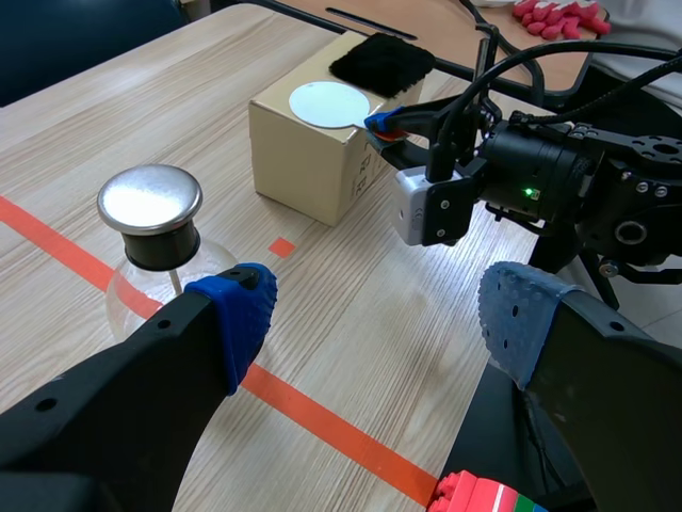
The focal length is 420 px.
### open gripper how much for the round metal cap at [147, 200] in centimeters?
Just about 4.9cm.

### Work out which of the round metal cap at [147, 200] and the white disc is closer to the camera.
The round metal cap is closer to the camera.

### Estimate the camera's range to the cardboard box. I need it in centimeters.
The camera is 37.5cm from the cardboard box.

